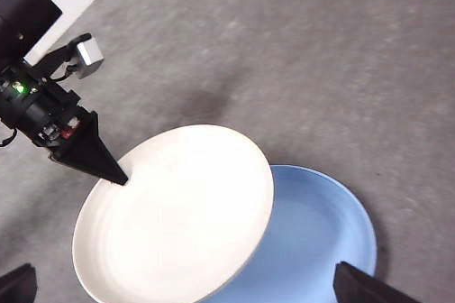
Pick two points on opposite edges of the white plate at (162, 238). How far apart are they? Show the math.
Real size ~ 19.6 cm
Edges: (95, 299), (252, 142)
Apparent size = sqrt((252 - 95)**2 + (299 - 142)**2) = 222 px
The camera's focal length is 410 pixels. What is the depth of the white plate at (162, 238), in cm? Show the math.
Depth = focal length * real size / apparent size = 410 * 19.6 / 222 = 36.2 cm
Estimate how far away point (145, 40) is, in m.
0.77
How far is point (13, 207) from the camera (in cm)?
61.8
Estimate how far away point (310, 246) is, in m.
0.40
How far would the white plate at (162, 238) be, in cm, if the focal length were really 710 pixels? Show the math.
Depth = focal length * real size / apparent size = 710 * 19.6 / 222 = 62.7 cm
